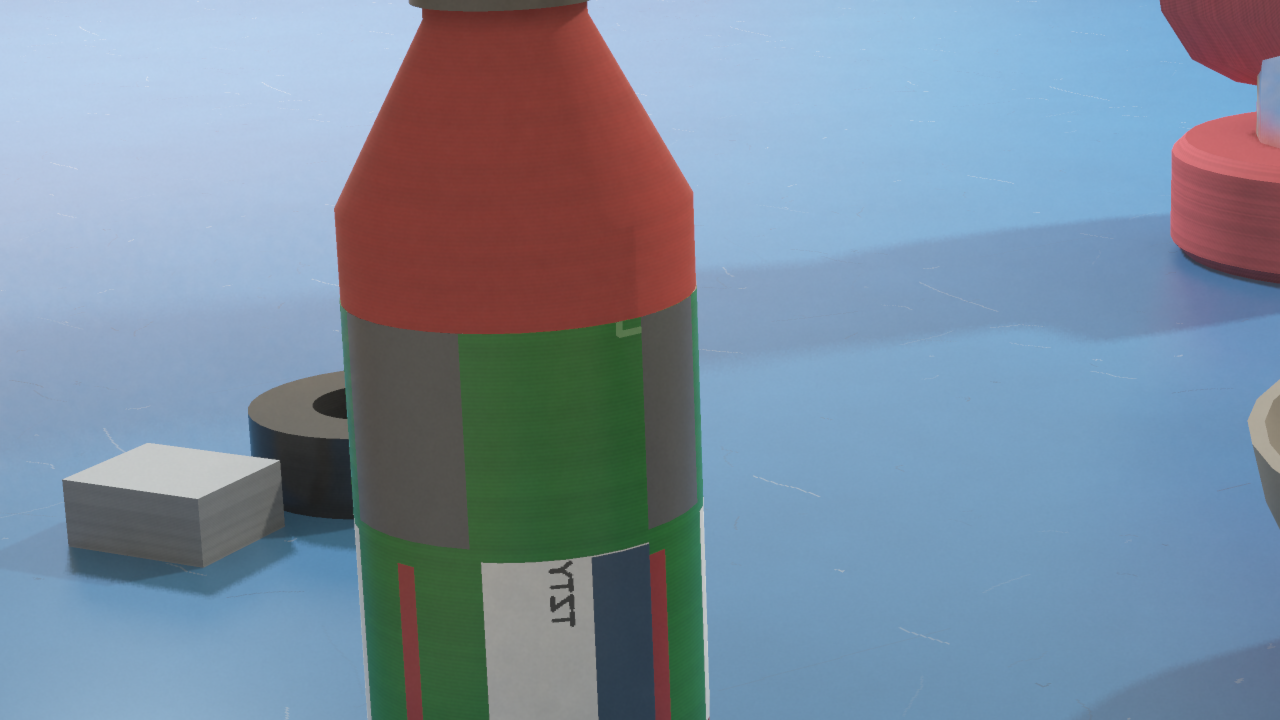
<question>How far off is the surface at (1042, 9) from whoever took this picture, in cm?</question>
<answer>138.0 cm.</answer>
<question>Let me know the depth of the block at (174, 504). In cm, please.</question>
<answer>57.3 cm.</answer>
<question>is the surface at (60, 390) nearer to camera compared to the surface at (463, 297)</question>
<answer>Nope.</answer>
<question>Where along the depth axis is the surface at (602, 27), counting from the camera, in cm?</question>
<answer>137.4 cm.</answer>
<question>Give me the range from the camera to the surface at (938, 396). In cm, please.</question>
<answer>68.3 cm.</answer>
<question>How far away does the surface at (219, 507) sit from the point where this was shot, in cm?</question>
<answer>57.7 cm.</answer>
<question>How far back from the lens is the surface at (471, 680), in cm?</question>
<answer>41.9 cm.</answer>
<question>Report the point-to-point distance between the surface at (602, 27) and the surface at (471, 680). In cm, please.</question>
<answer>98.0 cm.</answer>
